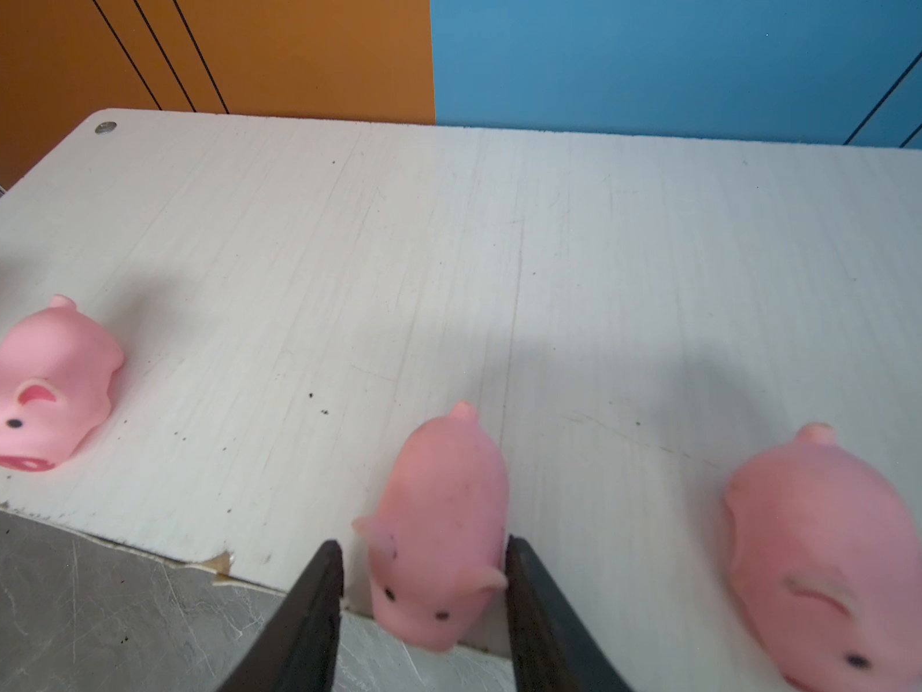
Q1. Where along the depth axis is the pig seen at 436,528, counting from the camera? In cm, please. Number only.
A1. 8.2

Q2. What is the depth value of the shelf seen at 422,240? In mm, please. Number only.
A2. 161

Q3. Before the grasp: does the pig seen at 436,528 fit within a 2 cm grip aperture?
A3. no

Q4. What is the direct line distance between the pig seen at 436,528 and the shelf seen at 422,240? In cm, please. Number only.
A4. 10.8

